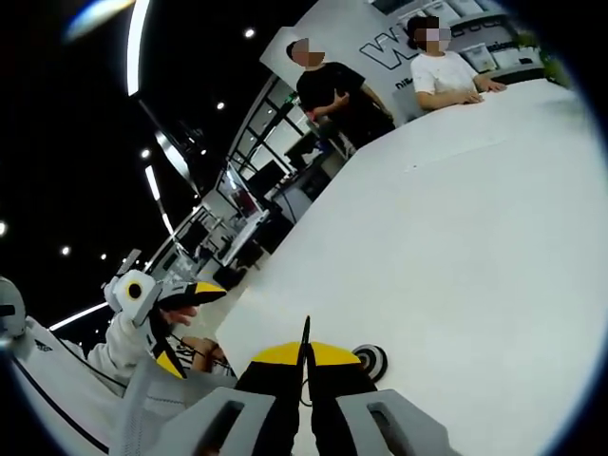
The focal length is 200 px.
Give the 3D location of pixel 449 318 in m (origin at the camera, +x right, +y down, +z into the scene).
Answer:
(0.141, 0.075, 0.150)

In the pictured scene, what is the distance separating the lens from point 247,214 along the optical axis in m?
0.865

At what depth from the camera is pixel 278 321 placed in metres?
0.355

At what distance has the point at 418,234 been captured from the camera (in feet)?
0.875

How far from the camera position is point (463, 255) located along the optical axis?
184 millimetres

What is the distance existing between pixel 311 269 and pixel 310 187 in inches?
66.91

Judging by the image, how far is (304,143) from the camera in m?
2.290

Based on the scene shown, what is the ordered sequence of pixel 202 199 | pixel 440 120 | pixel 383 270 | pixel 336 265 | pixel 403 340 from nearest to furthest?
pixel 403 340
pixel 383 270
pixel 336 265
pixel 440 120
pixel 202 199

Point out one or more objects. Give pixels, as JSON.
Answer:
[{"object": "seated person", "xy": [446, 71]}]

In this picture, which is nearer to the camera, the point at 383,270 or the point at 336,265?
the point at 383,270

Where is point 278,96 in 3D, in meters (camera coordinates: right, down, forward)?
(-0.427, -2.266, 2.512)

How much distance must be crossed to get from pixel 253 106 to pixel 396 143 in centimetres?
307.7

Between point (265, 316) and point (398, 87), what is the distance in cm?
209.7

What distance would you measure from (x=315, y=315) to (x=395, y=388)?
0.581ft

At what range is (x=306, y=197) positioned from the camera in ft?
6.348

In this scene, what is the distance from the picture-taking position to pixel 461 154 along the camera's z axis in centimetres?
30.6

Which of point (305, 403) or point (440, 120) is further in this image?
point (440, 120)

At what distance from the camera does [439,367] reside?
0.405ft
